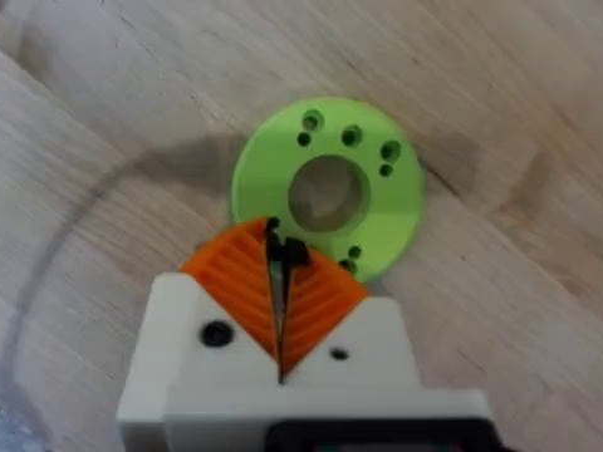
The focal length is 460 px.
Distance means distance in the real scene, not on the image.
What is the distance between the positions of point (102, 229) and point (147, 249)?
2.3cm

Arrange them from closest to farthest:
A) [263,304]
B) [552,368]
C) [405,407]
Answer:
[405,407], [263,304], [552,368]

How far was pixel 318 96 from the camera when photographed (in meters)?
0.222

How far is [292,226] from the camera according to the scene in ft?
0.696

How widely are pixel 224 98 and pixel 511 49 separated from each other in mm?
145

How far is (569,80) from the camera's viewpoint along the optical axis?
24.0cm

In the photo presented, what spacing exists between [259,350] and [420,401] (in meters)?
0.045

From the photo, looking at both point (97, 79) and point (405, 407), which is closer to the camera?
point (405, 407)

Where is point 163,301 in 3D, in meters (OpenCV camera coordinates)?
(-0.046, 0.026, 0.152)

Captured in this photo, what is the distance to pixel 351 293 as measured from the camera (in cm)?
17.3

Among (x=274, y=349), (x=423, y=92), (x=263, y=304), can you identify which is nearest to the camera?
(x=274, y=349)

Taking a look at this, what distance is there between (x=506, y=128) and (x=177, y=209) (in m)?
0.169

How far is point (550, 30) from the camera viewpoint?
23.6cm

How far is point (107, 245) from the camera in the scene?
0.215 m

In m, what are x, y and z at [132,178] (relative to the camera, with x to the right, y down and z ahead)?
(-0.080, -0.022, 0.213)

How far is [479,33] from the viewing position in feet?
0.758

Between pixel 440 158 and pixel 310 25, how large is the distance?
91 millimetres

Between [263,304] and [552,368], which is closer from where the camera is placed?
[263,304]

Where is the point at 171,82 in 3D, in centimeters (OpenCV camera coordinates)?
(-6.1, -6.8, 21.2)

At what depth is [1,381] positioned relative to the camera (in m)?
0.214

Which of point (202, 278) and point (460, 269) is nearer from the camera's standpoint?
point (202, 278)

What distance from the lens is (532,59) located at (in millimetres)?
236

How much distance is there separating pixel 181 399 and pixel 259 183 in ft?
0.378
